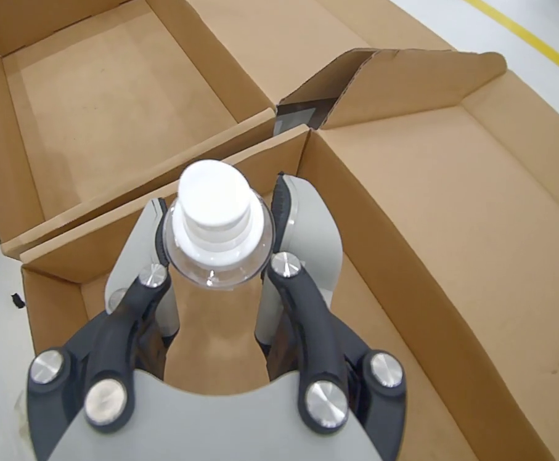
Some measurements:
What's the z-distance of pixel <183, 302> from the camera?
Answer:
224 mm
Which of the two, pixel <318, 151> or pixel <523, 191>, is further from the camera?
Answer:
pixel <523, 191>
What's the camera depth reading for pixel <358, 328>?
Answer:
230 mm
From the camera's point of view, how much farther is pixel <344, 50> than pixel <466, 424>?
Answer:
104 mm
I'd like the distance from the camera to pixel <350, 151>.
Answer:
204 mm
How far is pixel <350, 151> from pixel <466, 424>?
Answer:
188 mm
